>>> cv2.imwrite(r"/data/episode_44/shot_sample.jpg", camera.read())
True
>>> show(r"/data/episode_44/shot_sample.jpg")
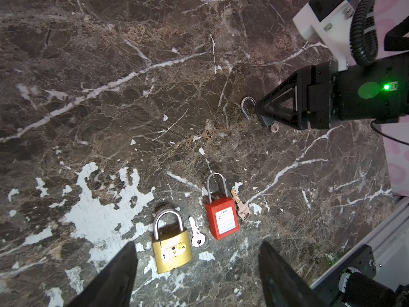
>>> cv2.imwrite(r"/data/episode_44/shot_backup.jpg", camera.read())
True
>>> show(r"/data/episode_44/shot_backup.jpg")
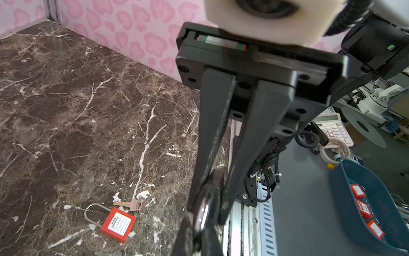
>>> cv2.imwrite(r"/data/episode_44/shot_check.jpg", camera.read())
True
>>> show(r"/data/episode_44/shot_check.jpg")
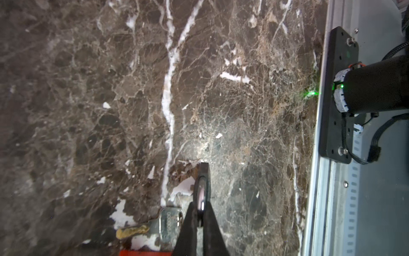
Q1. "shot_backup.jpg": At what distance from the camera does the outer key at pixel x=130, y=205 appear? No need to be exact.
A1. 363 millimetres

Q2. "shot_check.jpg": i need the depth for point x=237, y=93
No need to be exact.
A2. 158 millimetres

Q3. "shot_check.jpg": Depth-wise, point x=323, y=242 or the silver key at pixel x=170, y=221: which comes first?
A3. The silver key at pixel x=170, y=221

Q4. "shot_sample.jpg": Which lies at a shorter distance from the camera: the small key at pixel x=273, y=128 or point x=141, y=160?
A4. Point x=141, y=160

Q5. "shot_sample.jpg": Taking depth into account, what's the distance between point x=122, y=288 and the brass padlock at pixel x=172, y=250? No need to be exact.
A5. 154 millimetres

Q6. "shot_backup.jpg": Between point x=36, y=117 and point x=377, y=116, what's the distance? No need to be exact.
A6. 1511 millimetres

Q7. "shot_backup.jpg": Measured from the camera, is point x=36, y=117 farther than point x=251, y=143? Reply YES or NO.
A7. YES

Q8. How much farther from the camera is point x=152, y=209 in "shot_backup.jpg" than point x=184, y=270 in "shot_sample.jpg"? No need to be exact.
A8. 136 millimetres

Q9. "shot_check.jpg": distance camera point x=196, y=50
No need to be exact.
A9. 140 millimetres

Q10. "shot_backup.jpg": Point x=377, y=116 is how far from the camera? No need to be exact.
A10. 1094 millimetres

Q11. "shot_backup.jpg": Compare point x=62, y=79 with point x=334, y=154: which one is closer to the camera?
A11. Point x=62, y=79

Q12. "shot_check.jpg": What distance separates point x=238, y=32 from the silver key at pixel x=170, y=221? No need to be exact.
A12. 192 millimetres

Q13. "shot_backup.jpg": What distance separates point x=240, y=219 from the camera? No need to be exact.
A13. 445 millimetres

